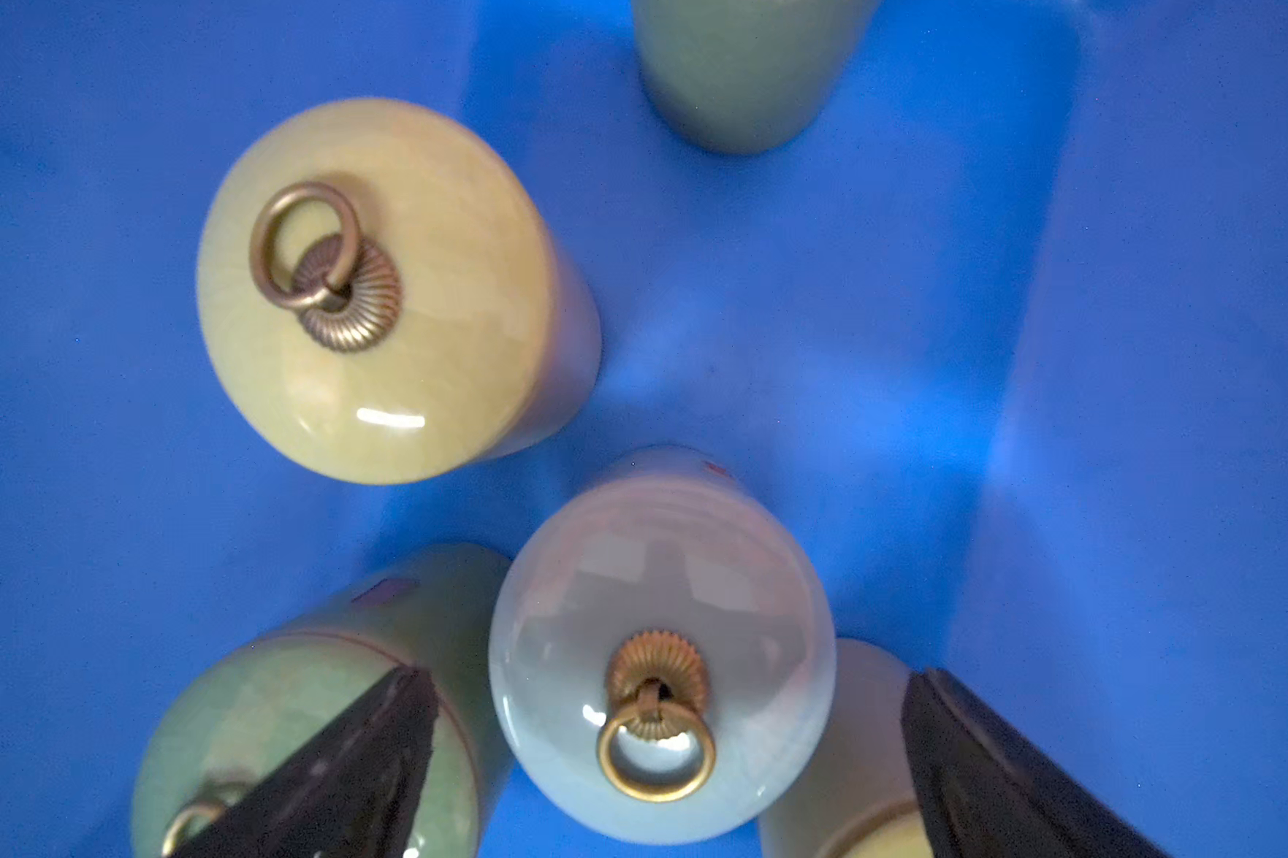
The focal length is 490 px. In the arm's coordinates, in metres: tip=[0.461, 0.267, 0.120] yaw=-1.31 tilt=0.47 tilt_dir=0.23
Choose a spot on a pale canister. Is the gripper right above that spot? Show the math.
Pale canister: at (653, 573)
Spot straight below the gripper: (680, 675)
Gap right in the picture: about -0.006 m
Gap up in the picture: about 0.019 m
Picture right, in the arm's axes = (cos(yaw), sin(yaw)) = (cos(-1.31), sin(-1.31)) = (0.258, -0.966)
Picture up, in the arm's axes = (-sin(yaw), cos(yaw)) = (0.966, 0.258)
Move = gap right * picture right + gap up * picture up = -0.006 * (0.258, -0.966) + 0.019 * (0.966, 0.258) = (0.017, 0.011) m
New position = tip + move = (0.461, 0.267) + (0.017, 0.011) = (0.478, 0.278) m
Distance to move = sqrt(0.017^2 + 0.011^2) = 0.02025 m
Lined up (within 0.02 m)? 0.02025 >= 0.02, so no
